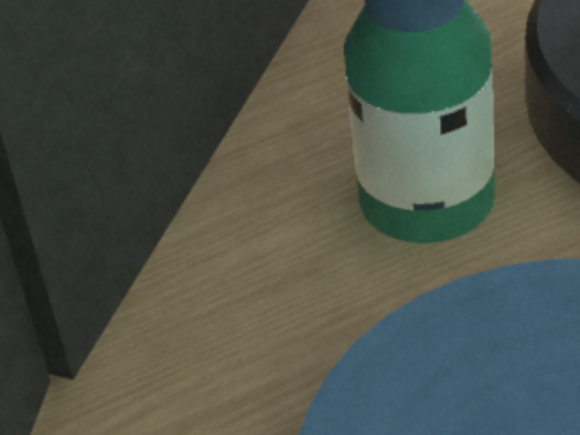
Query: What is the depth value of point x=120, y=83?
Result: 495mm.
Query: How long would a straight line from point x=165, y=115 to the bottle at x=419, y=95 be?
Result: 89mm.
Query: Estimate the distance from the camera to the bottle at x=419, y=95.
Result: 492mm.
